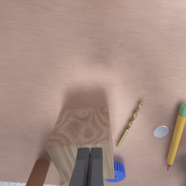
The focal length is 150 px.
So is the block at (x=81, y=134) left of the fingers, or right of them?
Should be left.
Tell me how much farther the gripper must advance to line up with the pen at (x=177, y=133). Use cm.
Estimated 8.2 cm.
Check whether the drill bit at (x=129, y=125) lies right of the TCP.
yes
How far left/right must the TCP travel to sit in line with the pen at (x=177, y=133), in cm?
11.2 cm right, more or less.
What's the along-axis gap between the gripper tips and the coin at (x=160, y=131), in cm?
The coin at (x=160, y=131) is 8.9 cm ahead.
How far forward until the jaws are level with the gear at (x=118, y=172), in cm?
Looks like 7.7 cm.
